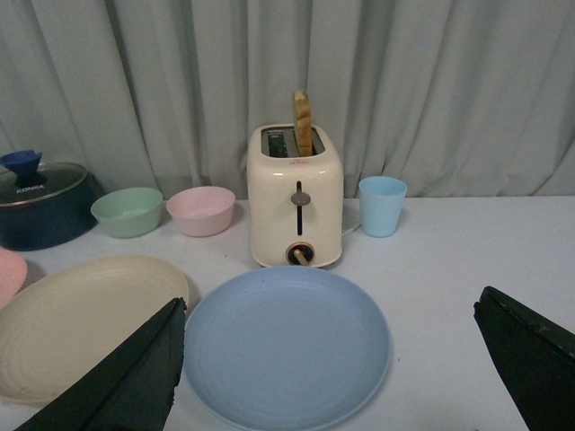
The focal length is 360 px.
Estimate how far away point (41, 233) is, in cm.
58.1
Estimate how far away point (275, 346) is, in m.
0.404
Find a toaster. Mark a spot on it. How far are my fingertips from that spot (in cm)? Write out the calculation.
Where the fingertips would meet: pixel (316, 300), depth ≈ 10.0 cm
Toaster: pixel (294, 190), depth ≈ 44.9 cm
Ahead = object depth − fingertip depth = 44.9 − 10.0 = 34.9 cm
Right of the fingertips ≈ 0.0 cm
Down from the fingertips ≈ -5.9 cm
Distance = √(ahead² + right² + down²) = √(34.9² + 0.0² + (-5.9)²) = 35.4 cm
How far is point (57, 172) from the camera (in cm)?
63.0
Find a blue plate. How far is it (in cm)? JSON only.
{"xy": [286, 352], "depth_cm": 39.6}
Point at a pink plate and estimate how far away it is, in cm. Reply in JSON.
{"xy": [13, 264], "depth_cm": 52.6}
